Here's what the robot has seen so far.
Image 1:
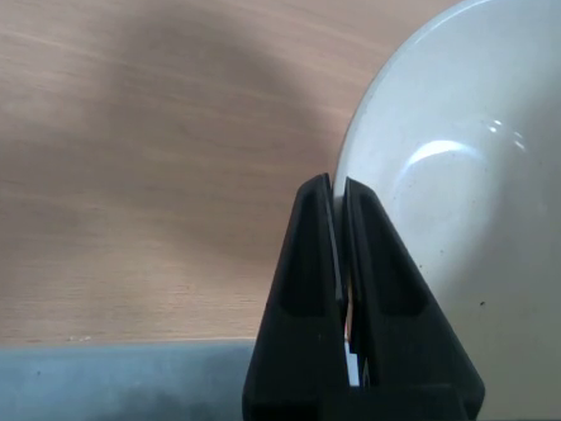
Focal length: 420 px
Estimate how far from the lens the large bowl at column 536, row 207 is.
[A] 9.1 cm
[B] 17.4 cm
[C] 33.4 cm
[B]
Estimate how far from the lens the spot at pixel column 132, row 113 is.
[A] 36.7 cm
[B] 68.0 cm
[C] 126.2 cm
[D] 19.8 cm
[D]
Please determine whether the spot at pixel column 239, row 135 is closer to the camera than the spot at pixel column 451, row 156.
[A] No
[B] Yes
[A]
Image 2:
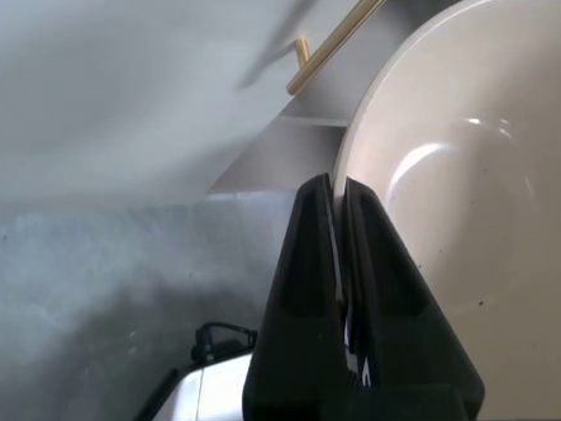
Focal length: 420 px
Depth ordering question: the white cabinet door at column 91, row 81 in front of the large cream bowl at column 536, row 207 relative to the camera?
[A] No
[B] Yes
[A]
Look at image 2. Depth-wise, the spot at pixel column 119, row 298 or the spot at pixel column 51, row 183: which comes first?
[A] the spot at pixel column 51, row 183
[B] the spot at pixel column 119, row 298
[A]
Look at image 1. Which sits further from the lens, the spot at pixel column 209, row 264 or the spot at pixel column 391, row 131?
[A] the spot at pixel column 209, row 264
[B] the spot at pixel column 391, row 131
[A]
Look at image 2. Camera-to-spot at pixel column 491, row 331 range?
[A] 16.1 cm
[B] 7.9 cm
[A]
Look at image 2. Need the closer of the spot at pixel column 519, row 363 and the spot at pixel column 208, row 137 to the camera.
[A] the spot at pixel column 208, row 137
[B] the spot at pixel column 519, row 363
[B]
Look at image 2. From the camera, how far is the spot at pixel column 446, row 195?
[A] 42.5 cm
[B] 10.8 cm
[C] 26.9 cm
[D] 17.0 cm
[D]
